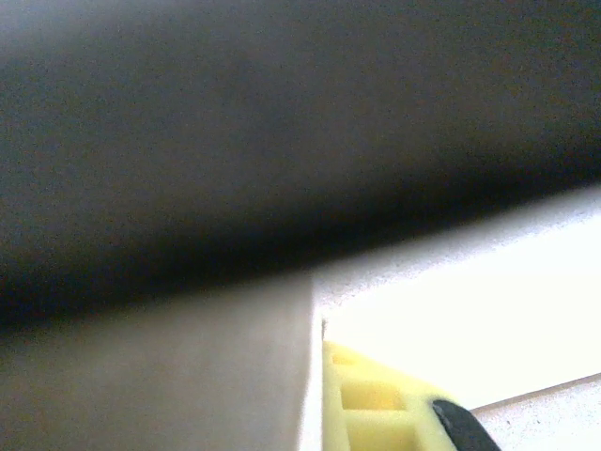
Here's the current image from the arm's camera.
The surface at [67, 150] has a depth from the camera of 4 in.
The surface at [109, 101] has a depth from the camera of 4 in.
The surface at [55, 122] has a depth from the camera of 4 in.
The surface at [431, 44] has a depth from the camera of 4 in.
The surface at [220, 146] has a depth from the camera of 4 in.
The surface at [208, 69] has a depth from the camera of 4 in.
